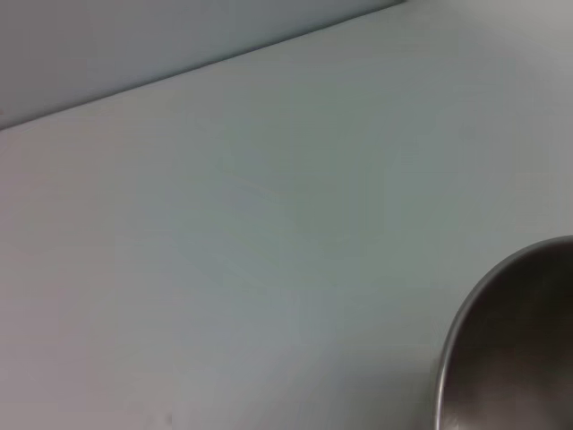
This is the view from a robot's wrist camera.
**Question:** Tell me how far it is between the point at (x=466, y=219) and the point at (x=337, y=220).
[A] 88 millimetres
[B] 171 millimetres
**Answer:** A

**Question:** The point at (x=20, y=210) is how far from the camera?
[A] 627 millimetres
[B] 301 millimetres
**Answer:** B

**Question:** Less than 700 millimetres from the camera: is that where the point at (x=280, y=14) is?
[A] Yes
[B] No
**Answer:** A

**Question:** what depth is the point at (x=466, y=219) at
[A] 356 millimetres
[B] 165 millimetres
**Answer:** A

**Question:** Which is more close to camera, the point at (x=413, y=191) or the point at (x=120, y=210)?
[A] the point at (x=413, y=191)
[B] the point at (x=120, y=210)
**Answer:** B

**Question:** Estimate the distance that separates the point at (x=20, y=210) and the point at (x=166, y=233).
[A] 10 millimetres
[B] 80 millimetres
[C] 20 millimetres
[D] 40 millimetres
**Answer:** B

